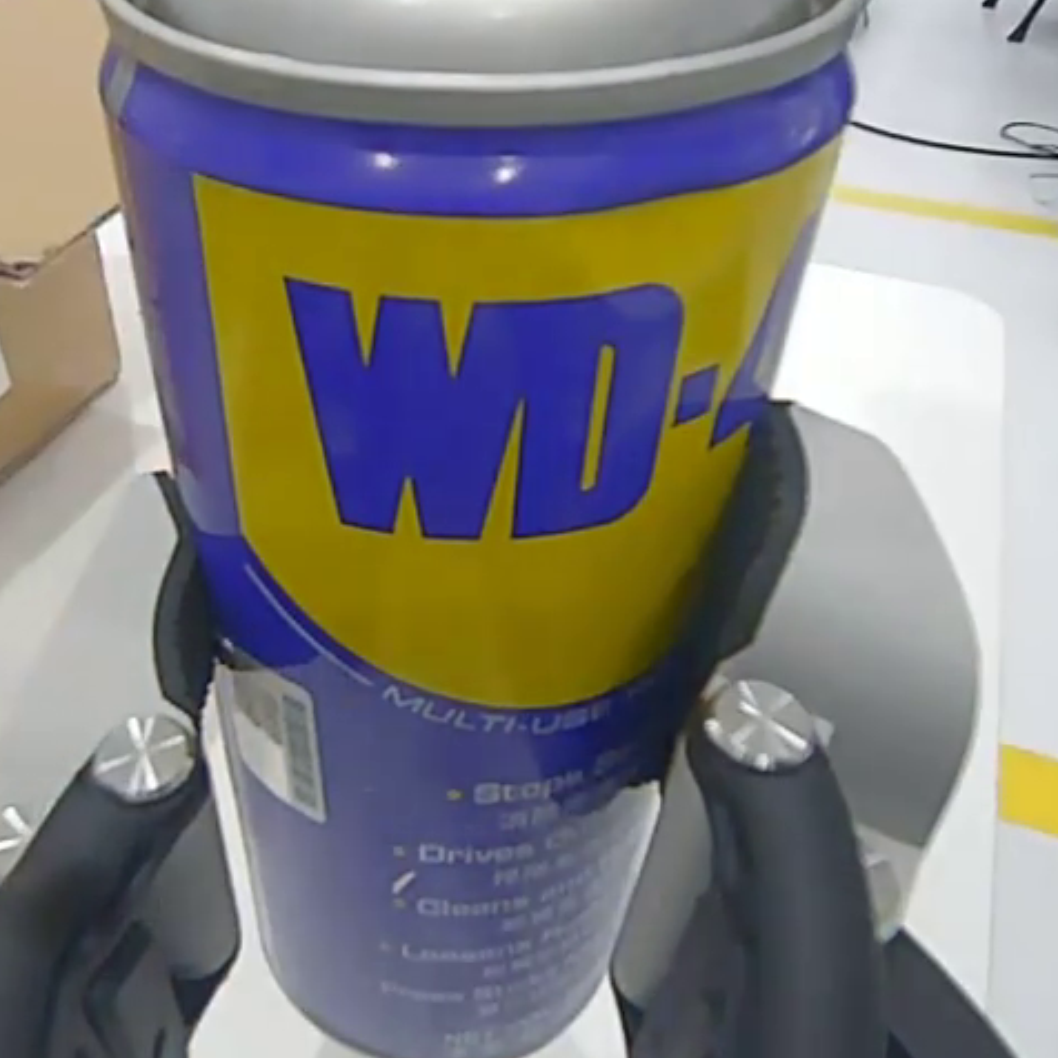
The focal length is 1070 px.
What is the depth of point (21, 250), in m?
0.22
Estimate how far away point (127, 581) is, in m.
0.11
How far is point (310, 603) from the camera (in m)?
0.10
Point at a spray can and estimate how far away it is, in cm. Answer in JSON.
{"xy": [481, 87], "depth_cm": 6.7}
